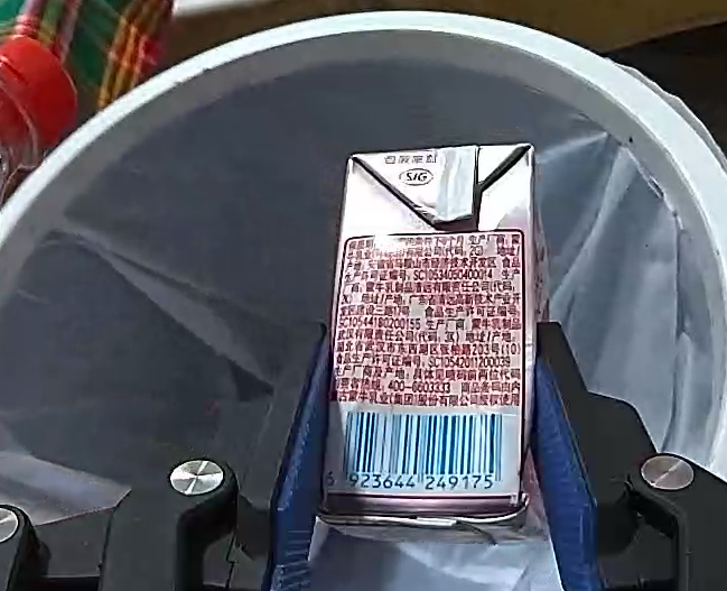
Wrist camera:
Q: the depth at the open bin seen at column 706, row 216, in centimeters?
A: About 15.0 centimeters.
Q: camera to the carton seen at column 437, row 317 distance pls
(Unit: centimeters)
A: It's roughly 11.2 centimeters from the lens.
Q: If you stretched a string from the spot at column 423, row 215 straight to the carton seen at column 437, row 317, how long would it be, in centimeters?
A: Roughly 2.0 centimeters.
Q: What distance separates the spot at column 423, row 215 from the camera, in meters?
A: Close to 0.120 meters.
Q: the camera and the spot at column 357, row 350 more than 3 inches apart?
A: Yes.
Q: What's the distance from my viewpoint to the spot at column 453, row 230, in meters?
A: Roughly 0.117 meters.
